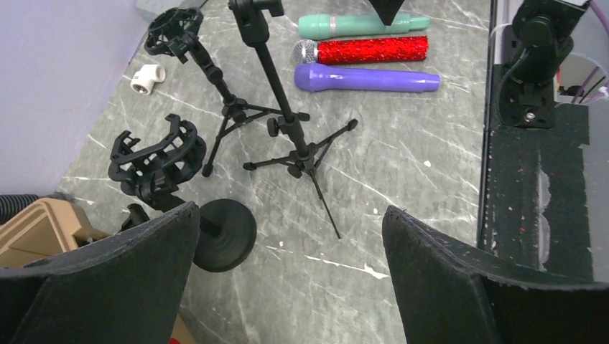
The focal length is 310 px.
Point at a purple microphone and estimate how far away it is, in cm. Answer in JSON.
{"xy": [318, 77], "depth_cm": 51.3}
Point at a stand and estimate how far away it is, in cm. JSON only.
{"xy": [171, 39], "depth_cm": 39.8}
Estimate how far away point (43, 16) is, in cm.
51.9
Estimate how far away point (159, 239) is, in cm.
10.7
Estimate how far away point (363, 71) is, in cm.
50.7
